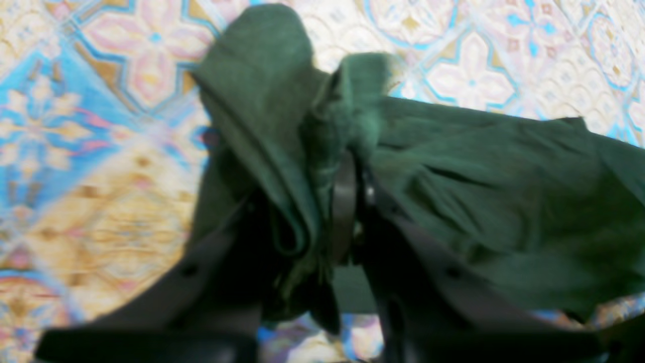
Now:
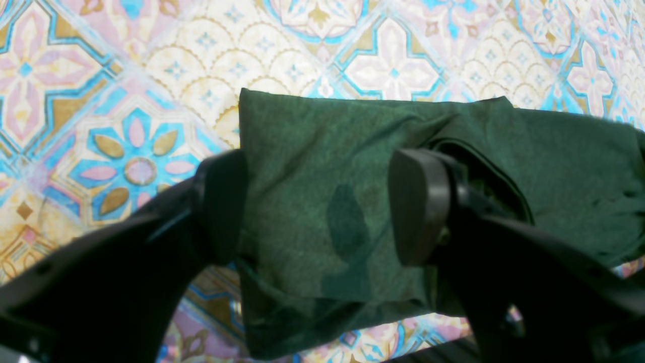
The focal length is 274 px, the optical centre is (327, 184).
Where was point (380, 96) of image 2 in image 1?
[456, 103]
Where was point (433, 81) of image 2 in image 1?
[508, 95]
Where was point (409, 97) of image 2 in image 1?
[483, 107]
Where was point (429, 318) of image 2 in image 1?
hidden
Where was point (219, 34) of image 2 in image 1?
[323, 31]
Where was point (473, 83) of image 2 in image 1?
[546, 102]
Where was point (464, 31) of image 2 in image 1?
[543, 51]
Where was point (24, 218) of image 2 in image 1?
[144, 169]
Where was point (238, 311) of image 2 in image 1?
hidden
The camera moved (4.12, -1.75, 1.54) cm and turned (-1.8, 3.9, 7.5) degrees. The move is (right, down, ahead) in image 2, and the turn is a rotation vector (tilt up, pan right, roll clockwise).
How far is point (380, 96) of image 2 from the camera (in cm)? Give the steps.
Same point in image 1: (456, 103)
Lens distortion: small
Without the rotation = (456, 103) rotated by (1.8, -3.9, -7.5) degrees = (423, 81)
Parallax in x = 423 - 380 = 43 px
Pixels from centre = 423 - 327 = 96 px
Depth = (focal length × move right - pixels from centre × move ahead) / parallax = (274 × 4.12 - 96 × 1.54) / 43 = (1128.88 - 147.84) / 43 = 981.04 / 43 = 22.8 cm
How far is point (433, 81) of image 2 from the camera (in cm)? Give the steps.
Same point in image 1: (508, 95)
Lens distortion: small
Without the rotation = (508, 95) rotated by (1.8, -3.9, -7.5) degrees = (471, 68)
Parallax in x = 471 - 433 = 38 px
Pixels from centre = 471 - 327 = 144 px
Depth = (focal length × move right - pixels from centre × move ahead) / parallax = (274 × 4.12 - 144 × 1.54) / 38 = (1128.88 - 221.76) / 38 = 907.12 / 38 = 23.9 cm
